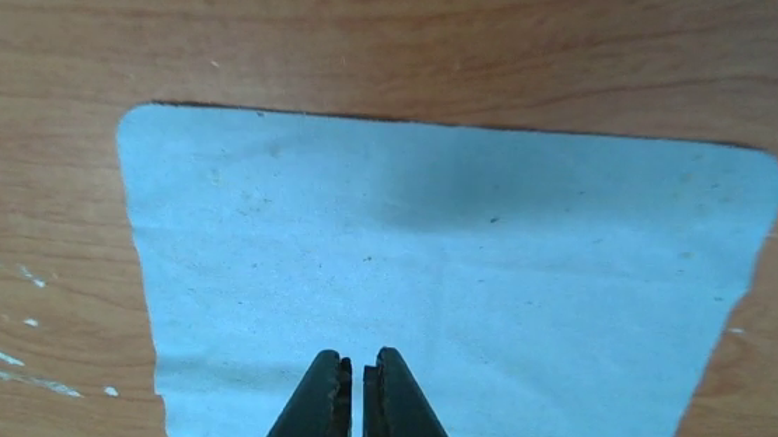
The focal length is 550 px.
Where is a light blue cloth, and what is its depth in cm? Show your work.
Position in the image: (449, 269)
Edges: (146, 300), (719, 335)
Apparent size = sqrt((719 - 146)^2 + (335 - 300)^2) = 574 px
Actual size: about 13.4 cm
Distance = focal length * actual size / apparent size = 550 * 13.4 / 574 = 12.8 cm
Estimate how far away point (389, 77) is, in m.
0.10
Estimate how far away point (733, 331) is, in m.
0.12
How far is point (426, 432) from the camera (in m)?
0.07
